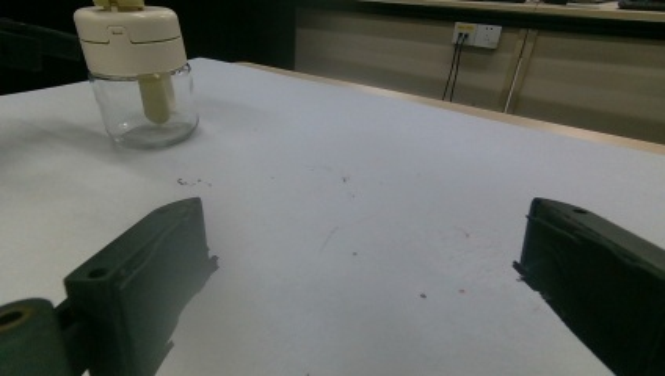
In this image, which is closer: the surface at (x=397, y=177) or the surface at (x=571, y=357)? surface at (x=571, y=357)
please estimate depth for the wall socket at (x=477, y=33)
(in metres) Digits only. 1.310
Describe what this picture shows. Two dark gripper fingers are spread open over a white, lightly marked tabletop, with a clear jar with a cream lid at the upper left and a power outlet in the background.
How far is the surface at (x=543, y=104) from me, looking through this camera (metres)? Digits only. 1.314
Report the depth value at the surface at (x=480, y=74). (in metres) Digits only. 1.373
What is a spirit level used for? Checking whether a surface is level
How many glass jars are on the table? There is one glass jar on the table.
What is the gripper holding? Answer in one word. Nothing
